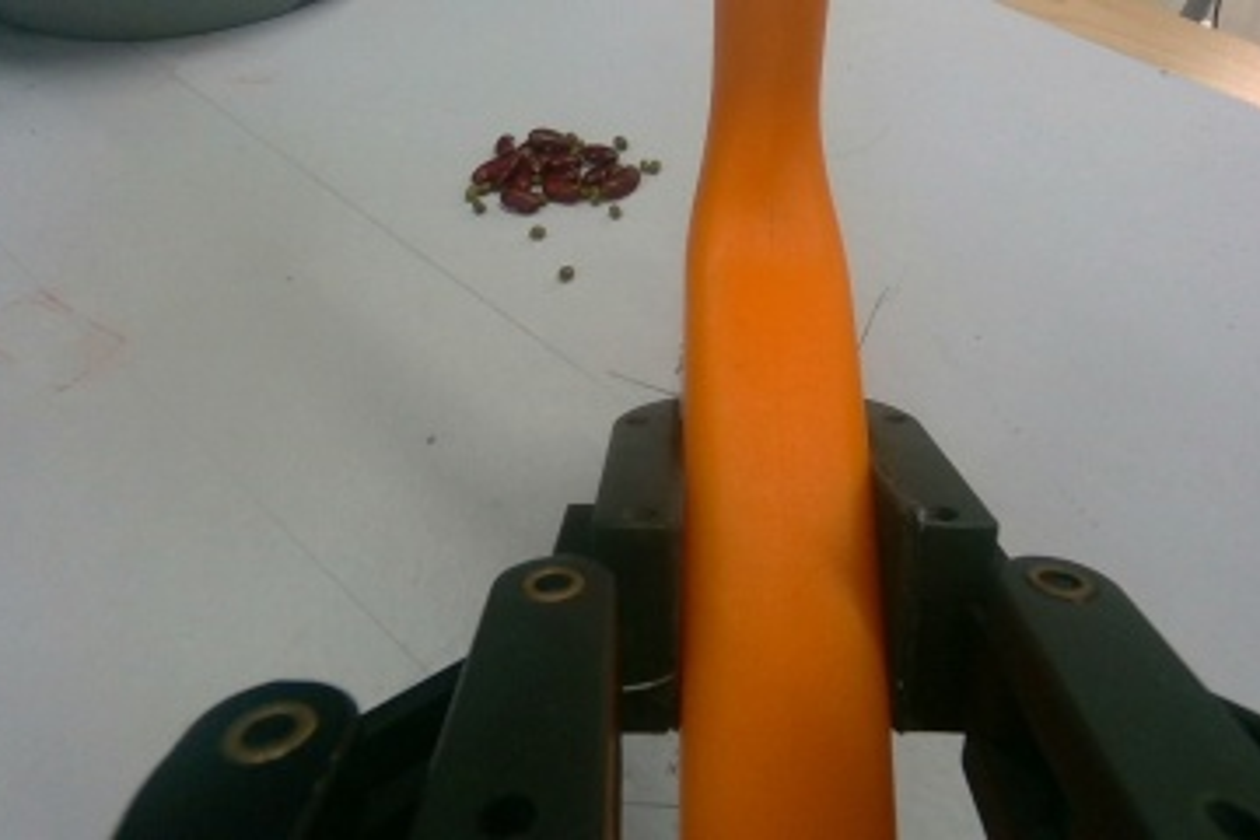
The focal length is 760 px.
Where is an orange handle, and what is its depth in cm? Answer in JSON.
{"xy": [789, 768], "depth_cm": 7.6}
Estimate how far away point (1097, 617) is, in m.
0.07
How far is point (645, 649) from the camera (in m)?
0.08
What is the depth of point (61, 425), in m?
0.22
